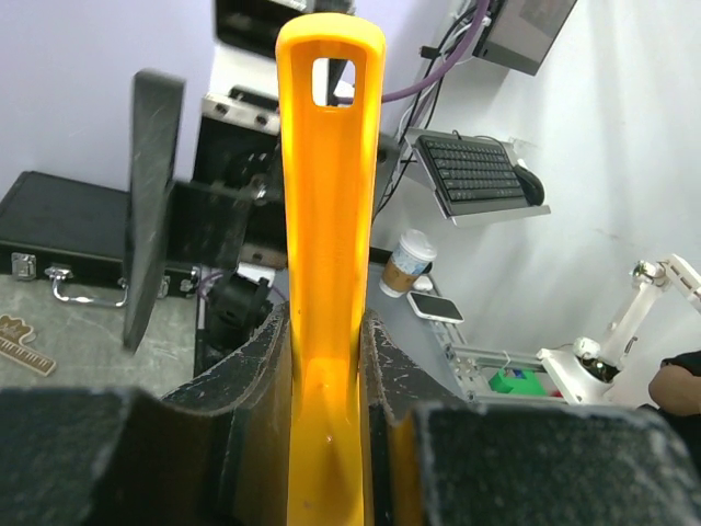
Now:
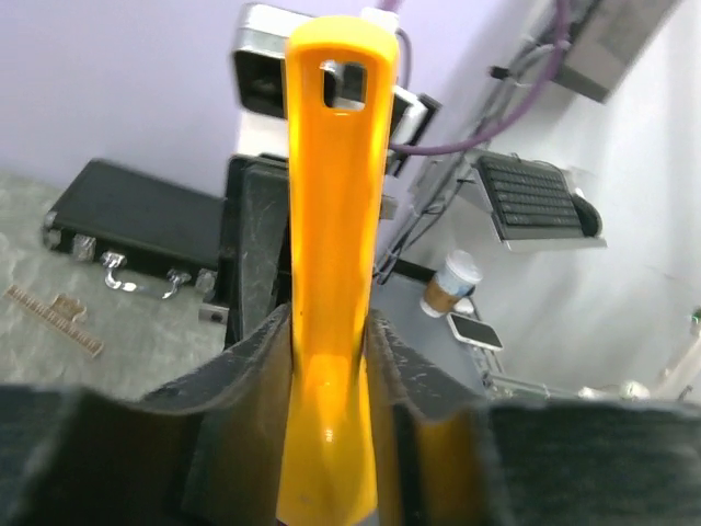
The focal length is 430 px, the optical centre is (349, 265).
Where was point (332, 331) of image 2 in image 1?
moved
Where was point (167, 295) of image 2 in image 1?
[119, 304]
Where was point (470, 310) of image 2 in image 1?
[429, 287]
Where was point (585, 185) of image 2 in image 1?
[526, 156]
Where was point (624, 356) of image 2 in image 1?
[579, 315]
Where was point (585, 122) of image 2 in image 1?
[520, 95]
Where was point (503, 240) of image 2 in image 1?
[449, 216]
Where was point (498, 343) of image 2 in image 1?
[459, 316]
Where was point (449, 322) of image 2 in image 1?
[410, 301]
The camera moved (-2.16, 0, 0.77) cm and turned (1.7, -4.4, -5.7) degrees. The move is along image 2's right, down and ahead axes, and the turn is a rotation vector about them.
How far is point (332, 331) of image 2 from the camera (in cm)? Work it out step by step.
In image 1: it moved, so can't triangulate
Estimated depth ≈ 12.7 cm
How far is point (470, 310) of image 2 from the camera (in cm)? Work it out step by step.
In image 1: (429, 287)
Lens distortion: small
Corrected for the turn = (429, 287) rotated by (-1.7, 4.4, 5.7) degrees = (461, 310)
Parallax in x = 461 - 470 = -9 px, too small to triangulate
Estimated depth ≈ 101.8 cm
